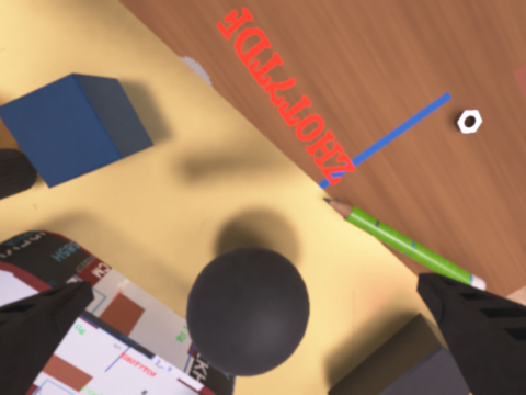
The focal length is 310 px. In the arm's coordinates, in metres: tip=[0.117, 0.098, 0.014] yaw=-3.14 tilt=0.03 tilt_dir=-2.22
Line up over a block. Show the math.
Block: pixel (407, 365)
Going straight down, the gripper lands at: (266, 211)
Offset right in the image ~ 0.075 m
Offset up in the image ~ -0.082 m
Image right, in the arm's axes = (cos(yaw), sin(yaw)) = (cos(-3.14), sin(-3.14)) = (-1.000, -0.002)
Image up, in the arm's axes = (-sin(yaw), cos(yaw)) = (0.002, -1.000)
Move = offset right * image right + offset up * image up = 0.075 * (-1.000, -0.002) + (-0.082) * (0.002, -1.000) = (-0.075, 0.082) m
Target = tip + move = (0.117, 0.098) + (-0.075, 0.082) = (0.042, 0.180) m
Distance to move = sqrt((-0.075)**2 + 0.082**2) = 0.111 m
Lined up to begin with (within 0.02 m)? 0.111 >= 0.02, so no
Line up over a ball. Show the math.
Ball: pixel (248, 311)
Going straight down, the gripper lands at: (266, 211)
Offset right in the image ~ -0.005 m
Offset up in the image ~ -0.021 m
Image right, in the arm's axes = (cos(yaw), sin(yaw)) = (cos(-3.14), sin(-3.14)) = (-1.000, -0.002)
Image up, in the arm's axes = (-sin(yaw), cos(yaw)) = (0.002, -1.000)
Move = offset right * image right + offset up * image up = -0.005 * (-1.000, -0.002) + (-0.021) * (0.002, -1.000) = (0.005, 0.021) m
Target = tip + move = (0.117, 0.098) + (0.005, 0.021) = (0.122, 0.119) m
Distance to move = sqrt(0.005**2 + 0.021**2) = 0.022 m
Lined up to begin with (within 0.02 m)? 0.022 >= 0.02, so no
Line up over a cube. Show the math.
Cube: pixel (75, 126)
Going straight down, the gripper lands at: (266, 211)
Offset right in the image ~ -0.067 m
Offset up in the image ~ 0.047 m
Image right, in the arm's axes = (cos(yaw), sin(yaw)) = (cos(-3.14), sin(-3.14)) = (-1.000, -0.002)
Image up, in the arm's axes = (-sin(yaw), cos(yaw)) = (0.002, -1.000)
Move = offset right * image right + offset up * image up = -0.067 * (-1.000, -0.002) + 0.047 * (0.002, -1.000) = (0.067, -0.047) m
Target = tip + move = (0.117, 0.098) + (0.067, -0.047) = (0.184, 0.051) m
Distance to move = sqrt(0.067**2 + (-0.047)**2) = 0.082 m
Lined up to begin with (within 0.02 m)? 0.082 >= 0.02, so no
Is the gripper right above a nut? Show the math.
Nut: pixel (472, 123)
Going straight down, the gripper lands at: (266, 211)
Offset right in the image ~ 0.102 m
Offset up in the image ~ 0.044 m
Image right, in the arm's axes = (cos(yaw), sin(yaw)) = (cos(-3.14), sin(-3.14)) = (-1.000, -0.002)
Image up, in the arm's axes = (-sin(yaw), cos(yaw)) = (0.002, -1.000)
Move = offset right * image right + offset up * image up = 0.102 * (-1.000, -0.002) + 0.044 * (0.002, -1.000) = (-0.102, -0.044) m
Target = tip + move = (0.117, 0.098) + (-0.102, -0.044) = (0.015, 0.054) m
Distance to move = sqrt((-0.102)**2 + (-0.044)**2) = 0.111 m
Lined up (within 0.02 m)? 0.111 >= 0.02, so no
